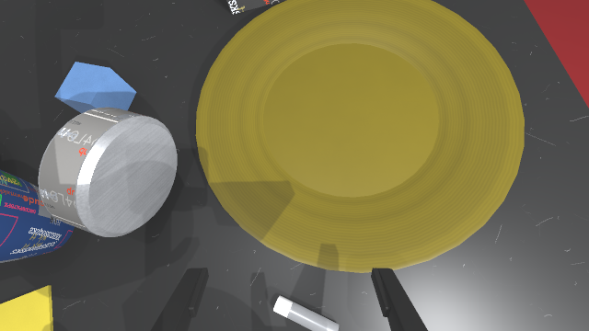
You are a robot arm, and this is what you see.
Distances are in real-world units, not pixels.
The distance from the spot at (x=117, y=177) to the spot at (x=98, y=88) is 10.6 cm.
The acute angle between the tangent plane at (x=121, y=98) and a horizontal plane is 90°.
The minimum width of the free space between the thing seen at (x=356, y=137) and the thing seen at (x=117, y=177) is 1.6 cm.
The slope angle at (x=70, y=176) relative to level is 19°.
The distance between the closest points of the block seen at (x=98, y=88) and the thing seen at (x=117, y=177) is 4.3 cm.
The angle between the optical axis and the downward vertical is 20°.
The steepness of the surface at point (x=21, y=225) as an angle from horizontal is 83°.
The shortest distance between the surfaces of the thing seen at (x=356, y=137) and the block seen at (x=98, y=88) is 7.6 cm.
